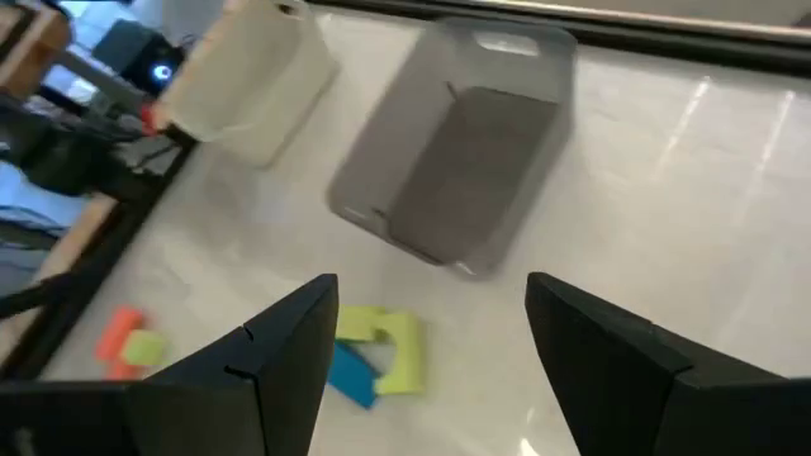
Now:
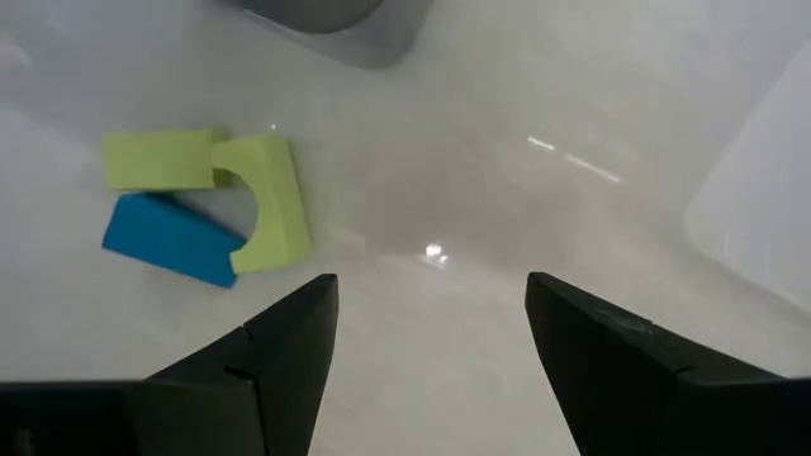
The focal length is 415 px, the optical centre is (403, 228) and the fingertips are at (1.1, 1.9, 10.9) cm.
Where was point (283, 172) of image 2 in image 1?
[414, 335]
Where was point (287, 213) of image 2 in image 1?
[411, 357]
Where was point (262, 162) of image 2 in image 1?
[405, 327]
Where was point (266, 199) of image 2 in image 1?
[402, 347]
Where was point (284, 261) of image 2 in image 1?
[405, 388]
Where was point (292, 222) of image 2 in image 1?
[414, 365]
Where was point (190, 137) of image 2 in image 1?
[367, 310]
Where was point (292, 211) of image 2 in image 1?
[416, 359]
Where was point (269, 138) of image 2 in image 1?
[409, 314]
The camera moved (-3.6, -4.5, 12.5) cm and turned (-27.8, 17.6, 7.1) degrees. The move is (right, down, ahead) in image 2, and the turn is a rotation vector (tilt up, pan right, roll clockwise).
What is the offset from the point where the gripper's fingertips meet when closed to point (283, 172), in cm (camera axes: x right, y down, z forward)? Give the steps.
Match in image 1: (414, 335)
Lens distortion: small
Without the rotation = (414, 335) rotated by (27.8, -17.6, -7.1) degrees = (282, 135)
Parallax in y = 135 - 172 = -37 px
Pixels from centre = 135 - 228 = -93 px
Depth = (focal length * move down - pixels from centre * move ahead) / parallax = (415 * (-4.5) - (-93) * 12.5) / (-37) = (-1867.5 - (-1162.5)) / (-37) = -705 / (-37) = 19.1 cm
Right of the camera = (x - centre x) * depth / focal length = (283 - 403) * 19.1 / 415 = -5.5 cm
Down from the camera = (y - centre y) * depth / focal length = (172 - 228) * 19.1 / 415 = -2.6 cm
From the fingertips = (right, down, depth) - fingertips = (-5.5, -2.6, 19.1) - (1.1, 1.9, 10.9) = (-6.6, -4.5, 8.2) cm
Would closing now pinch that exact spot? no
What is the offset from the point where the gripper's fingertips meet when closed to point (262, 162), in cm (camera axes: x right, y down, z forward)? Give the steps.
Match in image 1: (405, 327)
Lens distortion: small
Without the rotation = (405, 327) rotated by (27.8, -17.6, -7.1) degrees = (271, 128)
Parallax in y = 128 - 162 = -34 px
Pixels from centre = 128 - 228 = -100 px
Depth = (focal length * move down - pixels from centre * move ahead) / parallax = (415 * (-4.5) - (-100) * 12.5) / (-34) = (-1867.5 - (-1250)) / (-34) = -617.5 / (-34) = 18.2 cm
Right of the camera = (x - centre x) * depth / focal length = (262 - 403) * 18.2 / 415 = -6.2 cm
Down from the camera = (y - centre y) * depth / focal length = (162 - 228) * 18.2 / 415 = -2.9 cm
From the fingertips = (right, down, depth) - fingertips = (-6.2, -2.9, 18.2) - (1.1, 1.9, 10.9) = (-7.3, -4.8, 7.3) cm
Would closing now pinch that exact spot? no
